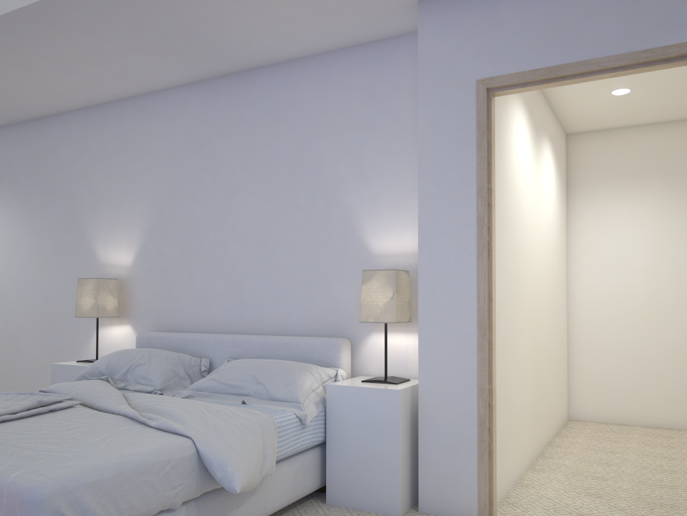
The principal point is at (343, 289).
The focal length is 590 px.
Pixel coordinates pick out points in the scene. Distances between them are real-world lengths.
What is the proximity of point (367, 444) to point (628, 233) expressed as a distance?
3.33 metres

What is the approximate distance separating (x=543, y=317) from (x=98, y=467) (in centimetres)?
317

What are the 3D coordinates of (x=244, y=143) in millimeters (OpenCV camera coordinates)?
(-634, -937, 3804)

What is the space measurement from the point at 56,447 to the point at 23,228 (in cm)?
344

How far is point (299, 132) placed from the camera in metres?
3.61

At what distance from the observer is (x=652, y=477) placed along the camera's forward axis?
11.3 ft

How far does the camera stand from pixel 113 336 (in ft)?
14.2

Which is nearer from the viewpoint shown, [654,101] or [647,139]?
[654,101]

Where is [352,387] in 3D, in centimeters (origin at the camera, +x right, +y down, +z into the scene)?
(4, 48, 293)

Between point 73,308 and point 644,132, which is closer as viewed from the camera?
point 73,308

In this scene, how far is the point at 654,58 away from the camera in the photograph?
243 centimetres

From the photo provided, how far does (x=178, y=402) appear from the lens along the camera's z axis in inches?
104

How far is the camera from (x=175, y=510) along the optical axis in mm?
2133

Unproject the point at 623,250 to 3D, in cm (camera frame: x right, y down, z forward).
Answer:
(236, -33, 500)

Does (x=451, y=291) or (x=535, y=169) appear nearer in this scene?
(x=451, y=291)

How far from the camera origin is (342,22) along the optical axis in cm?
316

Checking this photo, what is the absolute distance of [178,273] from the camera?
4051mm

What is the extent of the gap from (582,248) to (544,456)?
6.72 feet

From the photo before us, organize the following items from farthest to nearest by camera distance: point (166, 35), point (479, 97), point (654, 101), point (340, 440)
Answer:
point (654, 101)
point (166, 35)
point (340, 440)
point (479, 97)

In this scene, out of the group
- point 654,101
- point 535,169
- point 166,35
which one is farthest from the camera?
point 654,101

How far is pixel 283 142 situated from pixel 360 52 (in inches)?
27.6

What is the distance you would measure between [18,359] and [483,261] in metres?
3.98

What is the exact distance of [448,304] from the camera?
9.29 ft
